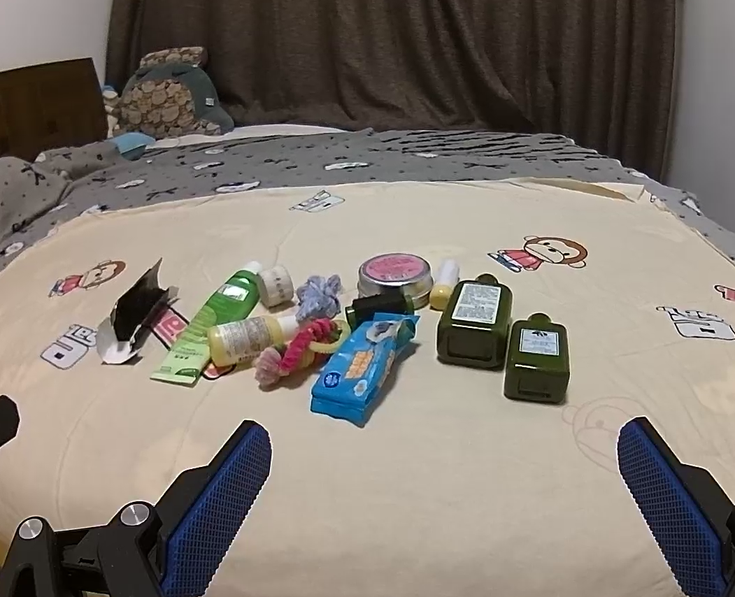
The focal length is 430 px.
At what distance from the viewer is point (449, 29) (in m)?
1.393

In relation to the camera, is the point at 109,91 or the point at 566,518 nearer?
the point at 566,518

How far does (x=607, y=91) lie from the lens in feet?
4.698

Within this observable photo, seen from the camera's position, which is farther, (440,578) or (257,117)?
(257,117)

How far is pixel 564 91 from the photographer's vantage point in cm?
147.8

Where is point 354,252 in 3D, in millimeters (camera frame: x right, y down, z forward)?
(-15, -52, 487)

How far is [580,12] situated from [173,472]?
189.4 centimetres

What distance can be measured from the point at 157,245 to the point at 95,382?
313 millimetres

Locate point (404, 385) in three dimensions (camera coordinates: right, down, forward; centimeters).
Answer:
(2.4, 5.8, 28.4)

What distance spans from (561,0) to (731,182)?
3.281 ft

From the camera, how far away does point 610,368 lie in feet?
0.899

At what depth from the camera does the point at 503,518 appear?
19.2 centimetres

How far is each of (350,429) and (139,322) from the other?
9.05 inches

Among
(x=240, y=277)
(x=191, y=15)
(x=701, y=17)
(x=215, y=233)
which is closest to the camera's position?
(x=240, y=277)

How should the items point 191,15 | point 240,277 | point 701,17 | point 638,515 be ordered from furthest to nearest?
point 191,15 → point 701,17 → point 240,277 → point 638,515

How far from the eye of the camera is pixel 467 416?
0.254 metres

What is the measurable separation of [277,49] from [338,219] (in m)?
1.365

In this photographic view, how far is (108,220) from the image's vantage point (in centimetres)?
71.4

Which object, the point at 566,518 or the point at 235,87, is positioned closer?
the point at 566,518

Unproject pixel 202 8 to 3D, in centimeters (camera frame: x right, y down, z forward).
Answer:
(-79.6, -126.9, 150.7)

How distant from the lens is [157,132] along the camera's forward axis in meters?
1.596

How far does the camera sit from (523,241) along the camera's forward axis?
1.619 ft

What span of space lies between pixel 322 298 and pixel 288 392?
0.309ft
